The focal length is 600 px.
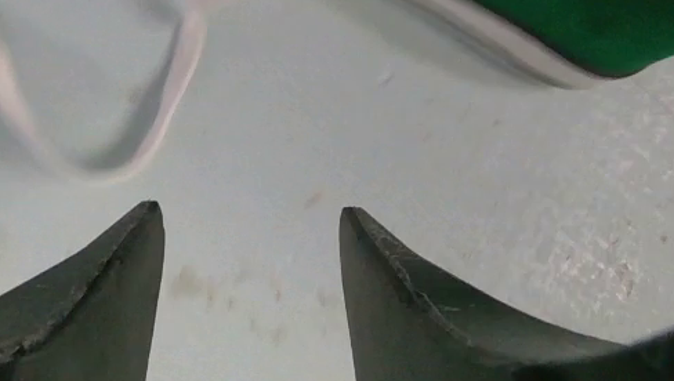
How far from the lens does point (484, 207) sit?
0.25m

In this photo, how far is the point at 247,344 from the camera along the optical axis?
0.22 m

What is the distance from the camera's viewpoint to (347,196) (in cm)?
23.2

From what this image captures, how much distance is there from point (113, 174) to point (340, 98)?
8.9 centimetres

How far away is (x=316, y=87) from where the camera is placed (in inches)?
8.81

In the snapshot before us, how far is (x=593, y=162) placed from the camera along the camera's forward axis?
27.2cm

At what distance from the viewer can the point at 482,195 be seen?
0.25 metres

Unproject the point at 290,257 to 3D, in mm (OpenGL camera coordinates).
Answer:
(-18, -25, -225)

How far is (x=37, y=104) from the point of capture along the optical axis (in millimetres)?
188

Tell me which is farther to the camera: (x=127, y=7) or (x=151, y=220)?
(x=127, y=7)

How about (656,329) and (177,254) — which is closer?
(177,254)

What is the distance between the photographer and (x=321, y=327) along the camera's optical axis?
0.760 feet

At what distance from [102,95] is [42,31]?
30 mm

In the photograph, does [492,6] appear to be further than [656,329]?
No

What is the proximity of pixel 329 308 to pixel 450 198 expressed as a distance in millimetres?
66

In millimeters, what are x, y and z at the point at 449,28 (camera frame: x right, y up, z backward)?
(44, 65, -241)

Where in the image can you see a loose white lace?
[184, 60]

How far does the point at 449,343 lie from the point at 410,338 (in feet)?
0.04
